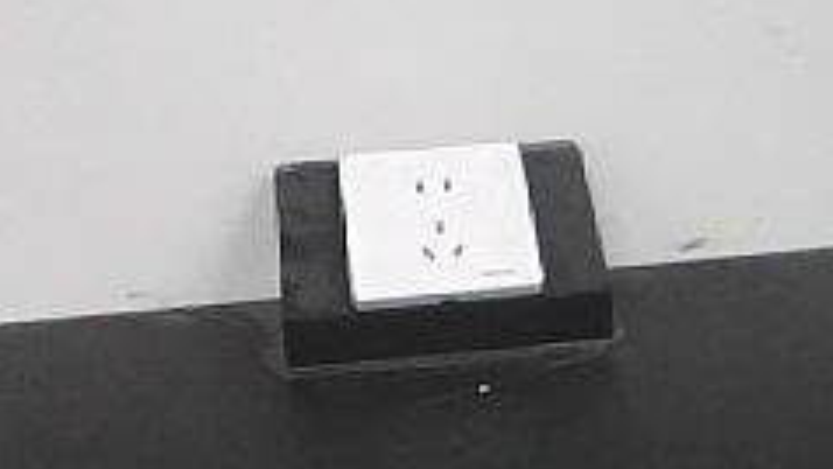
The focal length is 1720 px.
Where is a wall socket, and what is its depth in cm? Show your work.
Pixel: (442, 229)
Endpoints: (348, 233), (529, 216)
Apparent size = sqrt((529 - 348)**2 + (233 - 216)**2) = 182 px
Real size ~ 8.1 cm
Distance = focal length * real size / apparent size = 1720 * 8.1 / 182 = 76.5 cm
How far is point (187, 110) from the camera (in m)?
0.79
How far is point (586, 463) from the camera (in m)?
0.65
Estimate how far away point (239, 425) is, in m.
0.70
